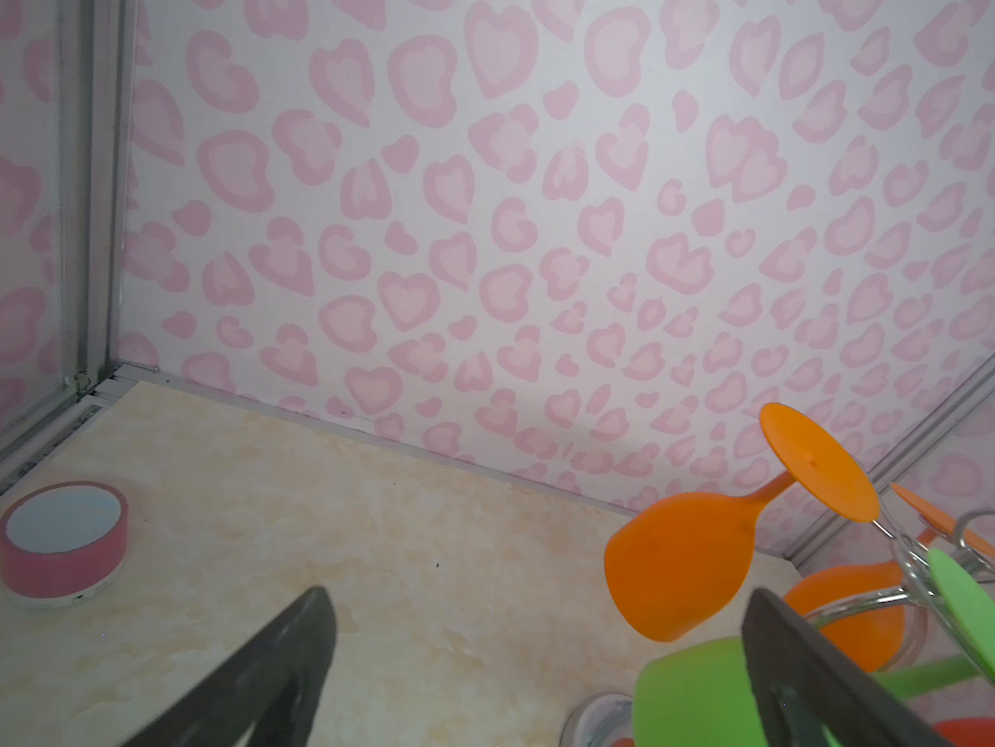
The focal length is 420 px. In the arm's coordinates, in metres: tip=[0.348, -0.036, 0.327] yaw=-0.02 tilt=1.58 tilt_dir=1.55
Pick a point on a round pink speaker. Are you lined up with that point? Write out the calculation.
Round pink speaker: pixel (62, 533)
Spot straight below the gripper: below the picture
Gap right in the picture ≈ -0.224 m
Gap up in the picture ≈ 0.151 m
Picture right, in the arm's axes = (cos(yaw), sin(yaw)) = (cos(-0.02), sin(-0.02)) = (1.000, -0.020)
Picture up, in the arm's axes = (-sin(yaw), cos(yaw)) = (0.020, 1.000)
Move = gap right * picture right + gap up * picture up = -0.224 * (1.000, -0.020) + 0.151 * (0.020, 1.000) = (-0.221, 0.155) m
Goal = tip + move = (0.348, -0.036) + (-0.221, 0.155) = (0.127, 0.119) m
Length of the move = sqrt((-0.221)^2 + 0.155^2) = 0.270 m
Lined up (within 0.02 m)? 0.270 >= 0.02, so no
